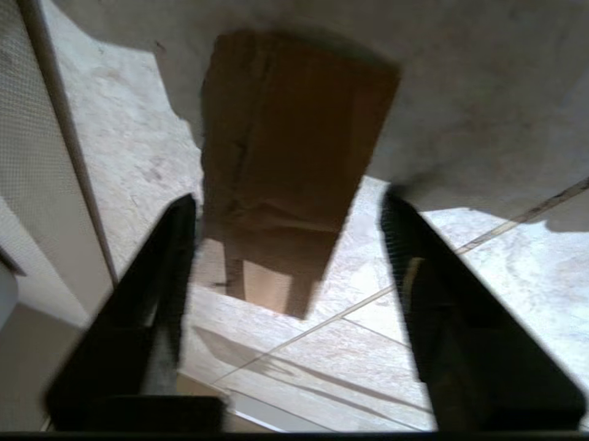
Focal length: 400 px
Which is farther away in this picture, the spot at pixel 428,185 or the spot at pixel 468,51?
spot at pixel 428,185

Work out how far the spot at pixel 468,51 is from the spot at pixel 427,193. [centimetres] Leave out the unit.
4.7

Say how much deeper the spot at pixel 394,143 sits than the spot at pixel 409,35. [centimetres] Leave out the unit.
2.6

Determine whether the spot at pixel 427,193 is positioned at a distance of less than 5.8 cm from the camera.
No.

What's the distance from my viewpoint to the spot at pixel 563,211? [centimetres] Leave out the unit.
10.9

what is distance between the spot at pixel 429,58 and the spot at pixel 563,211
[centimetres] Leave out the unit.
5.8

Where along the depth axis is the spot at pixel 429,58, counting from the camera? [centimetres] Leave out the unit.
8.4

